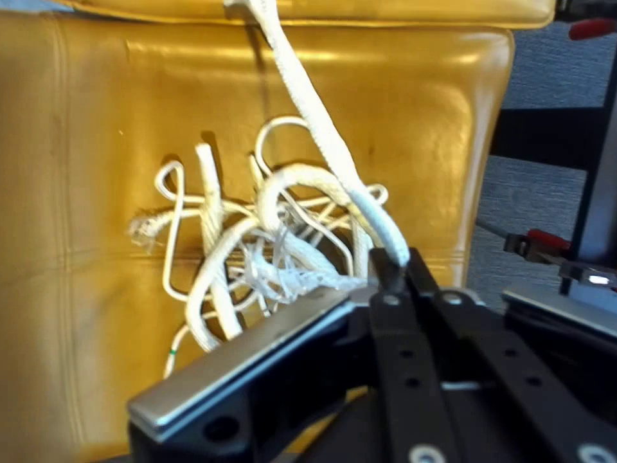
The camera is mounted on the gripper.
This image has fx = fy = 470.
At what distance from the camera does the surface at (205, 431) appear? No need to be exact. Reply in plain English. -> Along the camera's viewing axis, the surface at (205, 431) is 8 centimeters out.
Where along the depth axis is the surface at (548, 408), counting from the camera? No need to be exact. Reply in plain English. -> The camera sees the surface at (548, 408) at a depth of 8 centimeters.
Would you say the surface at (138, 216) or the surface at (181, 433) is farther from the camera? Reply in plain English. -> As for the surface at (138, 216) and the surface at (181, 433), the farther away is the surface at (138, 216).
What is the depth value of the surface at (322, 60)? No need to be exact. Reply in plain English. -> The image puts the surface at (322, 60) at a depth of 42 centimeters.
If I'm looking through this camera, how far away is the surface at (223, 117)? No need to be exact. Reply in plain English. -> In camera coordinates, the surface at (223, 117) has a depth of 43 centimeters.
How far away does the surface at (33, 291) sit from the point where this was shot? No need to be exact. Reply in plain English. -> The distance between the camera and the surface at (33, 291) comes out to 41 centimeters.
